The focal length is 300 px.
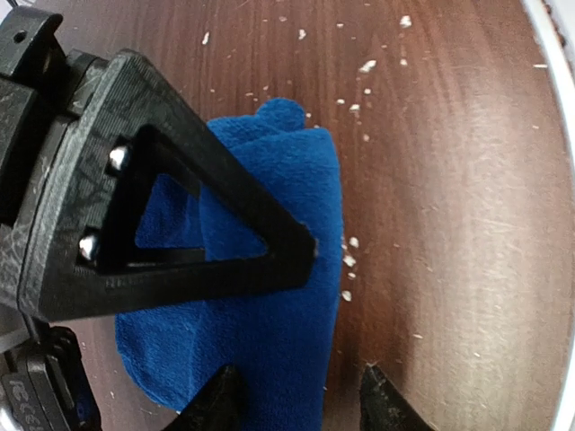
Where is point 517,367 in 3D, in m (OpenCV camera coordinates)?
(0.097, 0.063, 0.097)

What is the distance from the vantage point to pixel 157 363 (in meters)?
0.143

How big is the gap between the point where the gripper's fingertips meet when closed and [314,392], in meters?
0.018

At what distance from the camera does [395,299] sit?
11.8 cm

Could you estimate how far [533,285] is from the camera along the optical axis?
3.84 inches

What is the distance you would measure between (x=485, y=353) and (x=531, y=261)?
1.70 inches

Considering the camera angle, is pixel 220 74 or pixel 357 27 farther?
pixel 220 74

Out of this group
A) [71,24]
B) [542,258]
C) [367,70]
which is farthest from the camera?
[71,24]

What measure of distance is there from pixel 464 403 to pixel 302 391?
0.075 m

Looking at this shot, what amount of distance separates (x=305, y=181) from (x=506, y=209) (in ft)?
0.275

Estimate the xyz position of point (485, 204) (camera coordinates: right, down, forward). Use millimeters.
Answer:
(77, -8, 106)

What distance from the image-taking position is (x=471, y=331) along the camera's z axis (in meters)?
0.106

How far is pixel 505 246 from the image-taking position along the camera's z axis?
0.103 m

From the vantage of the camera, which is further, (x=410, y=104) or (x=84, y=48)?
(x=84, y=48)

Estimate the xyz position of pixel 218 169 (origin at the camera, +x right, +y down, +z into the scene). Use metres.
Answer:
(-0.020, -0.014, 0.075)

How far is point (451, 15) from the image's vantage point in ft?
0.360

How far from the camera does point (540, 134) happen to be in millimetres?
97

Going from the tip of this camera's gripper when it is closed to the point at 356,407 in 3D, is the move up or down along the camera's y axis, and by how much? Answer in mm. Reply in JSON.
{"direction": "down", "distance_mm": 32}

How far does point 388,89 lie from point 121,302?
128mm

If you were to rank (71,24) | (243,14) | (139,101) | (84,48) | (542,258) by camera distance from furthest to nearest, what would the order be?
(71,24) > (84,48) > (243,14) > (542,258) > (139,101)

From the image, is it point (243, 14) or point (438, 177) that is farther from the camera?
point (243, 14)

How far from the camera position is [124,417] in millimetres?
177

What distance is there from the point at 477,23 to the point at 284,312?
0.157 metres

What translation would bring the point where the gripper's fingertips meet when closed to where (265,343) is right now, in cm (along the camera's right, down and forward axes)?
(-1.1, -1.2, 0.6)

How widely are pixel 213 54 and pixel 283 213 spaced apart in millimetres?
125

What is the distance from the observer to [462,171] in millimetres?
110

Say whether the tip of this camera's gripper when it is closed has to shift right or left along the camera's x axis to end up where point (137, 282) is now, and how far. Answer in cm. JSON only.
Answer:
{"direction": "left", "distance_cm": 3.8}
